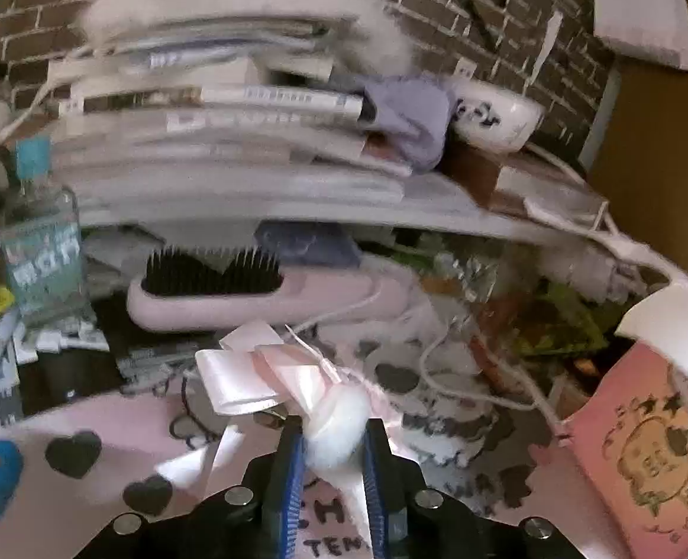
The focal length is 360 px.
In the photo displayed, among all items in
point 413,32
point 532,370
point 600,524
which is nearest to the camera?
point 600,524

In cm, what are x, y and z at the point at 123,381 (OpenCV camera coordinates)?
(-11.6, 5.0, 16.1)

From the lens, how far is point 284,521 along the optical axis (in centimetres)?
6.4

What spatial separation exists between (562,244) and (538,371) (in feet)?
0.438

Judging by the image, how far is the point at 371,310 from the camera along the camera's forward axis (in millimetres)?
251

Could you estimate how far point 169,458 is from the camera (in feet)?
0.447

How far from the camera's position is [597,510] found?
0.541 ft

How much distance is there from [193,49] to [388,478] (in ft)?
0.936

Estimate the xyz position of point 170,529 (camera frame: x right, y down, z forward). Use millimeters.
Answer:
(-39, 54, 60)

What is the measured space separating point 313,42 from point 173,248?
0.622 ft

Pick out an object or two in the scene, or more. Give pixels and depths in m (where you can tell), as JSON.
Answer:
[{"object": "pink mat", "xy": [32, 554]}, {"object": "pink hairbrush", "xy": [257, 294], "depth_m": 0.215}, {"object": "fluffy white pom-pom", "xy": [336, 436], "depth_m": 0.105}, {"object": "pink cartoon box", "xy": [670, 465]}, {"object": "pink ribbon bow", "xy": [263, 377], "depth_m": 0.130}]

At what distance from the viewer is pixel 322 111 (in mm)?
263

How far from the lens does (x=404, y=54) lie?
1.217 ft

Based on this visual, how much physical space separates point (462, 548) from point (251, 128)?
0.877 ft

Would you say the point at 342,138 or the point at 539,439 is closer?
the point at 539,439

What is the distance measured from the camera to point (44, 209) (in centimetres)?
14.4

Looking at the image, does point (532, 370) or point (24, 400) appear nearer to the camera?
point (24, 400)

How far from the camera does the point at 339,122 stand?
27.7 centimetres
